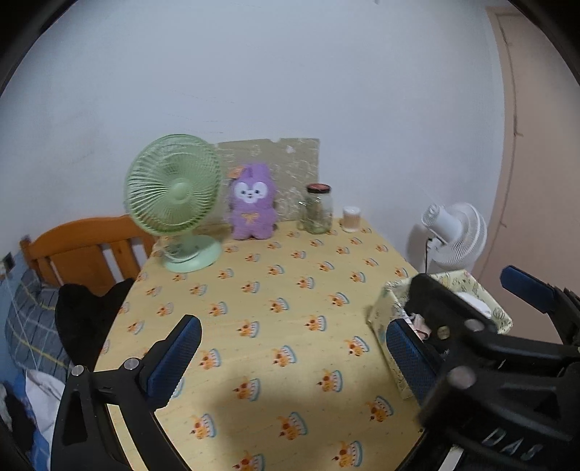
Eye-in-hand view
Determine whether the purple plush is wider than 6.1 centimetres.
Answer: Yes
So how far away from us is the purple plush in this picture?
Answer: The distance from the camera to the purple plush is 61.0 centimetres.
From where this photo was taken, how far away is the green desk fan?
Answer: The green desk fan has a depth from the camera of 36.5 centimetres.
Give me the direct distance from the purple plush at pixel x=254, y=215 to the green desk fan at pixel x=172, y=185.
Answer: Measured in 3D, the distance from the purple plush at pixel x=254, y=215 to the green desk fan at pixel x=172, y=185 is 27.4 centimetres.
